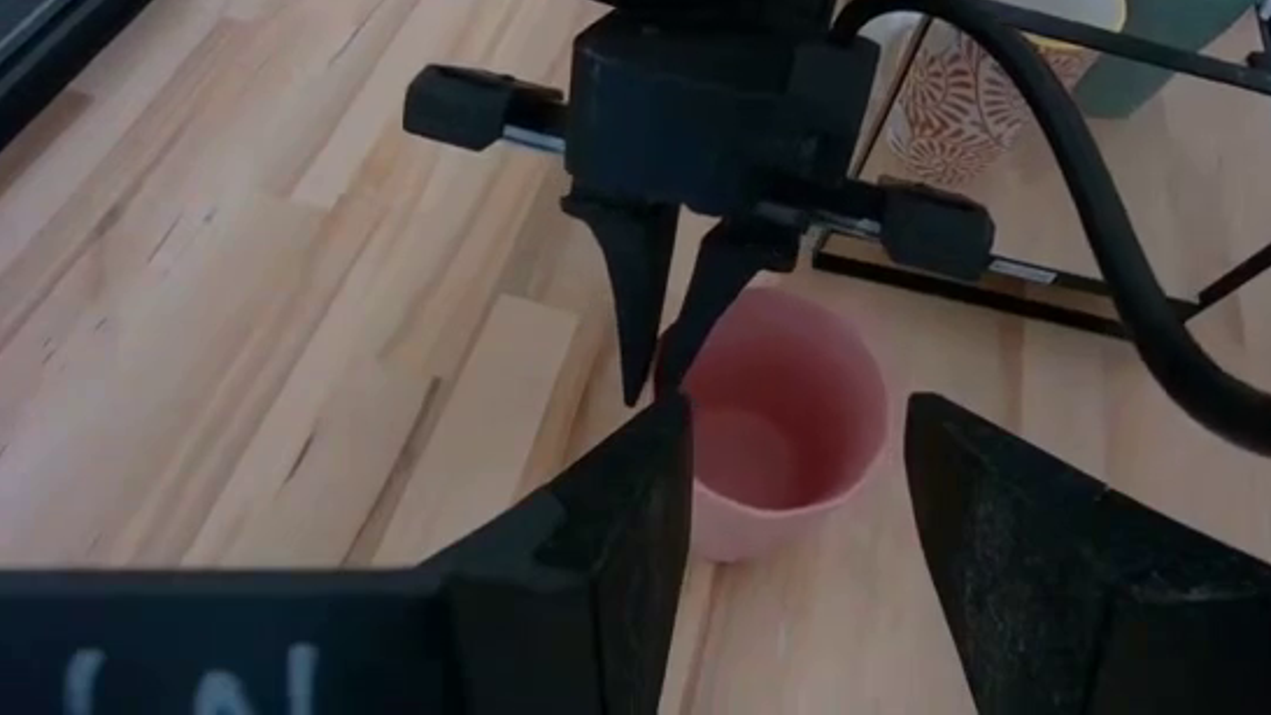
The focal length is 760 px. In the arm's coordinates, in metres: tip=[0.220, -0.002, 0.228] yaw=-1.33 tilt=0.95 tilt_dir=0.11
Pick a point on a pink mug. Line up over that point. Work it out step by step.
Pink mug: pixel (774, 425)
Where the gripper would land: (664, 669)
Offset right in the image: about 0.040 m
Offset up in the image: about 0.095 m
Image right, in the arm's axes = (cos(yaw), sin(yaw)) = (cos(-1.33), sin(-1.33)) = (0.238, -0.971)
Image up, in the arm's axes = (-sin(yaw), cos(yaw)) = (0.971, 0.238)
Move = offset right * image right + offset up * image up = 0.040 * (0.238, -0.971) + 0.095 * (0.971, 0.238) = (0.102, -0.016) m
Goal = tip + move = (0.220, -0.002) + (0.102, -0.016) = (0.322, -0.018) m
Length of the move = sqrt(0.102^2 + (-0.016)^2) = 0.103 m
Lined up before moving (within 0.02 m)? 0.103 >= 0.02, so no
